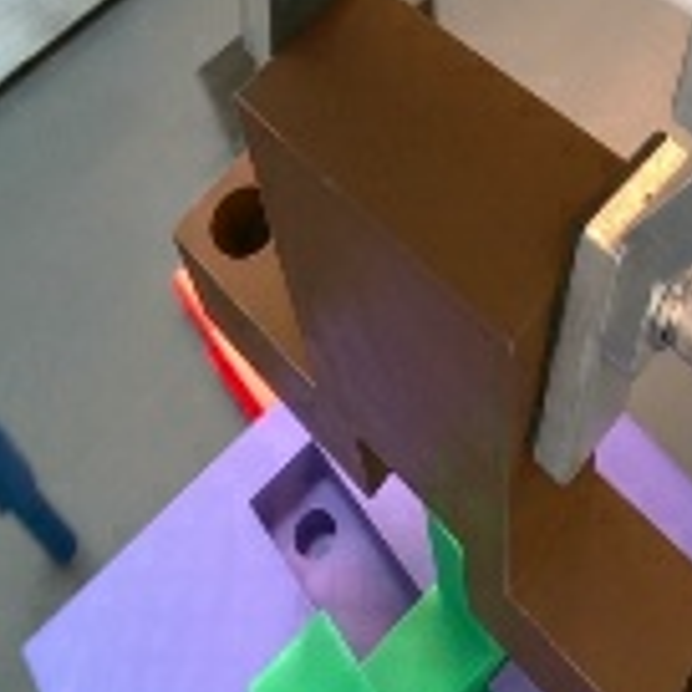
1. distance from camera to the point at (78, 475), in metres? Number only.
0.423
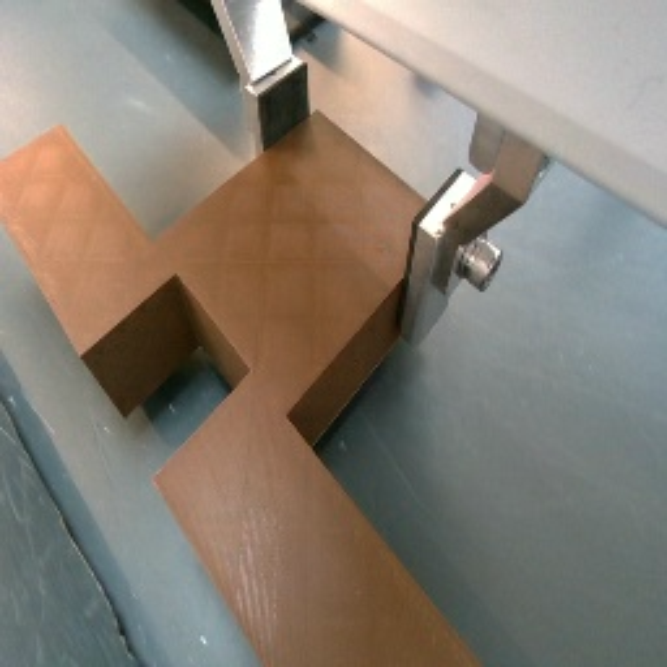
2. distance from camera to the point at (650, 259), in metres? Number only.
0.176
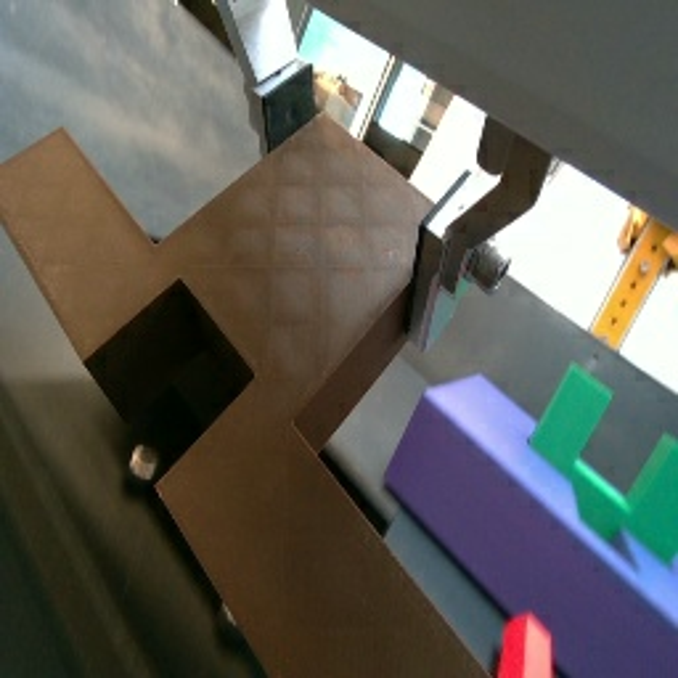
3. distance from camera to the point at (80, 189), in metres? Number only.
0.126
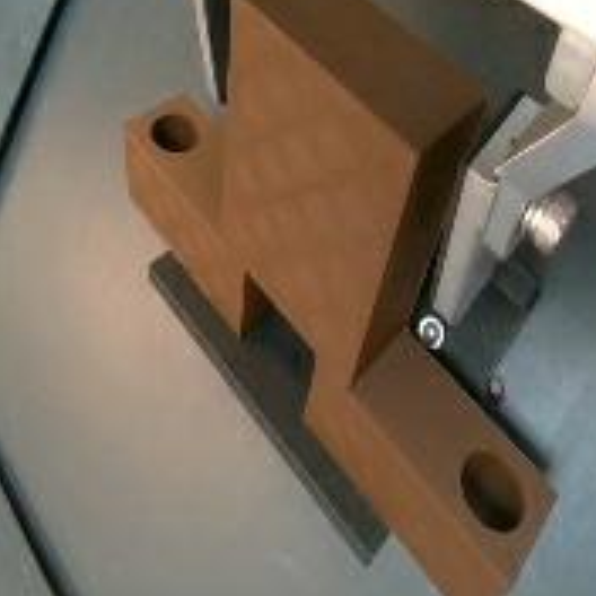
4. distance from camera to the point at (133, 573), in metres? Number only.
0.262
